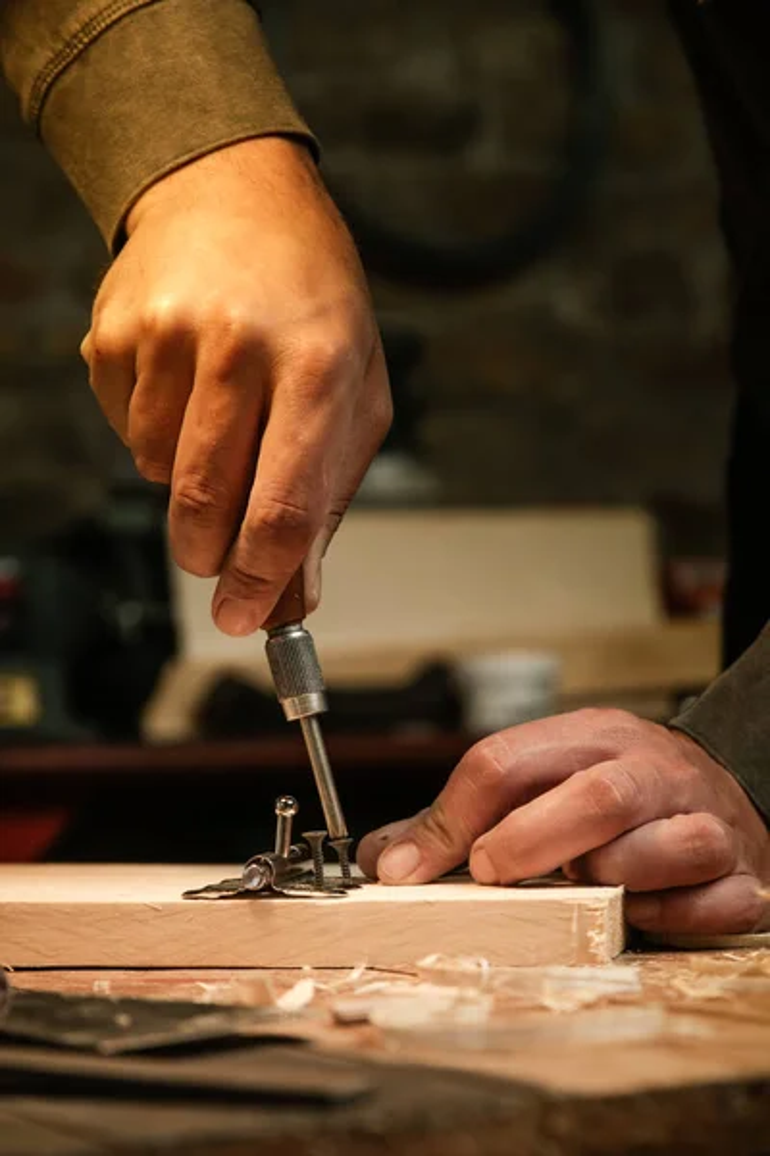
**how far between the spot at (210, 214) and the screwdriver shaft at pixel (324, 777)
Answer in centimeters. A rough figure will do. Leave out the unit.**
18

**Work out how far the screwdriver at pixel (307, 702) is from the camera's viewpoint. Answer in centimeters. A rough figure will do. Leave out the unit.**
90

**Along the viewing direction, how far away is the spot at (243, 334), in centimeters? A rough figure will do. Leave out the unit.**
85

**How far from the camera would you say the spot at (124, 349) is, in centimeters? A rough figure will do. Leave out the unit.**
88

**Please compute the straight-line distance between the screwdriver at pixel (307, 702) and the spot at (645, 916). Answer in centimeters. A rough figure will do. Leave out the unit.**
13

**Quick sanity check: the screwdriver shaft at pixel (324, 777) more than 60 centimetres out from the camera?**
yes

